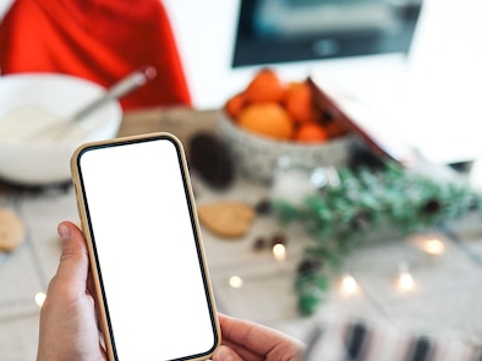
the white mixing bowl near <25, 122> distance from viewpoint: 155.1 cm.
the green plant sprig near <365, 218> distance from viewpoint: 137.9 cm.
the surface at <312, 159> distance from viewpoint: 149.0 cm.
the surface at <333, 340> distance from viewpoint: 76.6 cm.
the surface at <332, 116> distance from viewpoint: 152.6 cm.
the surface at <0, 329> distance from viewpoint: 125.0 cm.
